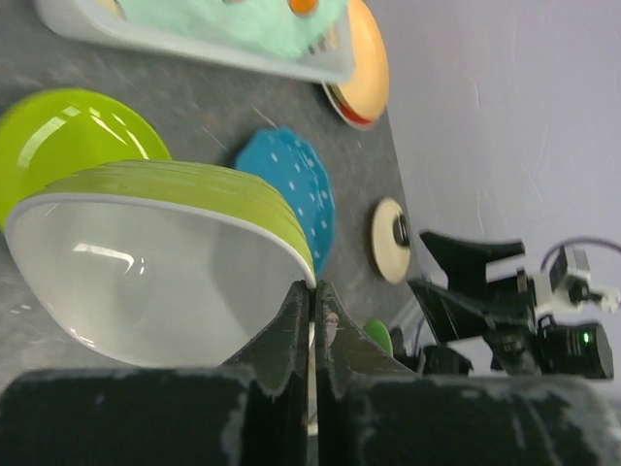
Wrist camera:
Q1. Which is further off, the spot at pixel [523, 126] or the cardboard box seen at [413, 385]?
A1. I can't tell, because I don't see any cardboard box.

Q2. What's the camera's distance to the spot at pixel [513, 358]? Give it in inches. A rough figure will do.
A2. 19 inches.

